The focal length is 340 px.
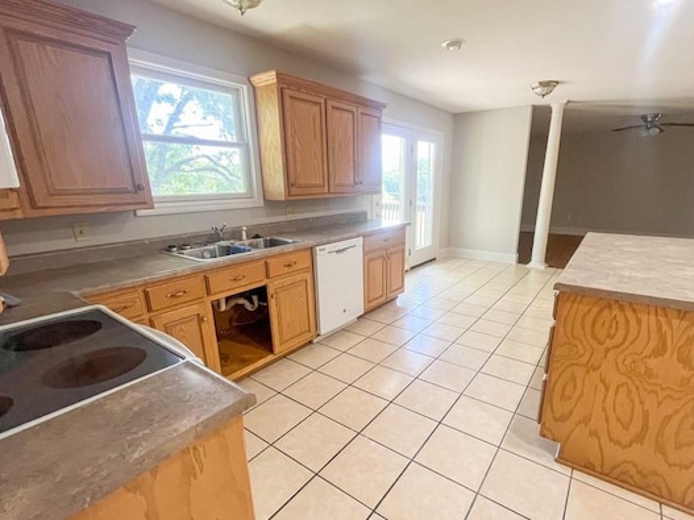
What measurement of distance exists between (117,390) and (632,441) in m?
1.97

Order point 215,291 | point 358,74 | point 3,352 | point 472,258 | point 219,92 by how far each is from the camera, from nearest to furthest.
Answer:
point 3,352 < point 215,291 < point 219,92 < point 358,74 < point 472,258

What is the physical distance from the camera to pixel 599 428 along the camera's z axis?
147 cm

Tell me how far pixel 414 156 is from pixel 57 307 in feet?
14.2

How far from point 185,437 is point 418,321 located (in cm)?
285

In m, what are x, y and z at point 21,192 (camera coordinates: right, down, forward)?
(-1.49, -0.30, 1.73)

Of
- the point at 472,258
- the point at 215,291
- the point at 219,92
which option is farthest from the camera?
the point at 472,258

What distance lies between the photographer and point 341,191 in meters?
3.37

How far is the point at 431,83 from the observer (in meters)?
3.90

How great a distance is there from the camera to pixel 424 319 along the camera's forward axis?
11.1ft

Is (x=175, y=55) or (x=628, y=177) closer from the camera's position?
(x=175, y=55)

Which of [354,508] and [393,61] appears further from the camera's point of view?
[393,61]

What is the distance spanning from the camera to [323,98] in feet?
9.95

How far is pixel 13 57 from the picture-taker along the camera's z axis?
1671 mm

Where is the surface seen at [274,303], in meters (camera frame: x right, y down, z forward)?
(-0.51, 0.32, 2.53)

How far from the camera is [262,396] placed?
88.8 inches

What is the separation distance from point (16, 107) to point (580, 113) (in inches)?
256

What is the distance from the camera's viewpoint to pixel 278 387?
2.34 meters

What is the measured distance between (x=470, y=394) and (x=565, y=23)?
2599 mm

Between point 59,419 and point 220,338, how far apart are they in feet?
7.01

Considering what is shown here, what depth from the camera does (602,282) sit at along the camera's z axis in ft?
4.69

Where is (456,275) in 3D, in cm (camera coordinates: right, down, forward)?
(160, 24, 481)

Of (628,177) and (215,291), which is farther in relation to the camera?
(628,177)
